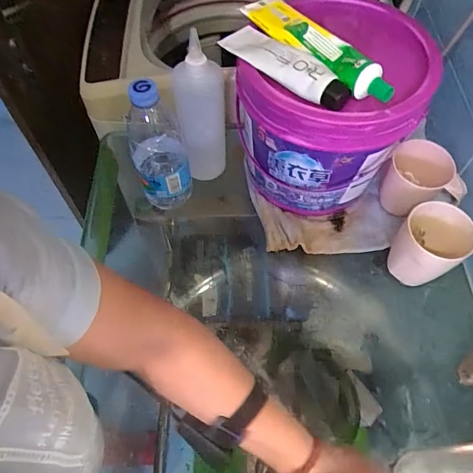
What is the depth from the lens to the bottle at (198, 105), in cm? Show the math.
Opposite edges: (195, 27), (200, 180)
Physical span across the view ≈ 20.3 cm
Span in the image = √((200 - 195)² + (180 - 27)²) = 153 px
Focal length ≈ 400 px
Distance = focal length × physical span / span in the image = 400 × 20.3 / 153 = 53.1 cm
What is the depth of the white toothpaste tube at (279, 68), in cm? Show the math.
Opposite edges: (235, 31), (346, 102)
Physical span across the view ≈ 14.2 cm
Span in the image = √((346 - 235)² + (102 - 31)²) = 132 px
Distance = focal length × physical span / span in the image = 400 × 14.2 / 132 = 43.0 cm
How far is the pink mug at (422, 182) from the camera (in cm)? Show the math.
Opposite edges: (379, 189), (466, 189)
Physical span across the view ≈ 11.9 cm
Span in the image = 466 - 379 = 87 px
Distance = focal length × physical span / span in the image = 400 × 11.9 / 87 = 54.7 cm
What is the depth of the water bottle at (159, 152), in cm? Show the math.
Opposite edges: (135, 81), (175, 207)
Physical span across the view ≈ 17.4 cm
Span in the image = √((175 - 135)² + (207 - 81)²) = 132 px
Distance = focal length × physical span / span in the image = 400 × 17.4 / 132 = 52.7 cm
